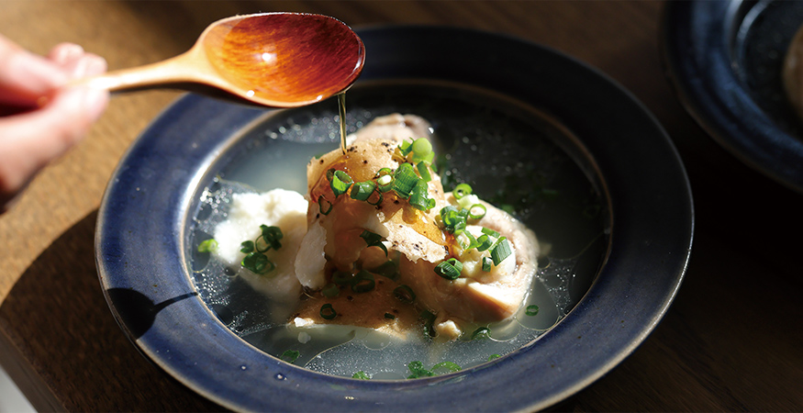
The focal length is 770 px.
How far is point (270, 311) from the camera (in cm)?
29.2
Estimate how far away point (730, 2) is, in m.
0.373
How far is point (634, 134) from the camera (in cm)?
31.5
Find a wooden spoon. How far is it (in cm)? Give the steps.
Location: (258, 62)
Edge pixels: (82, 82), (362, 51)
Size in the image = sqrt((362 - 82)**2 + (82 - 51)**2) = 282 px
True size ~ 10.3 cm
Depth = focal length * true size / size in the image = 770 * 10.3 / 282 = 28.1 cm
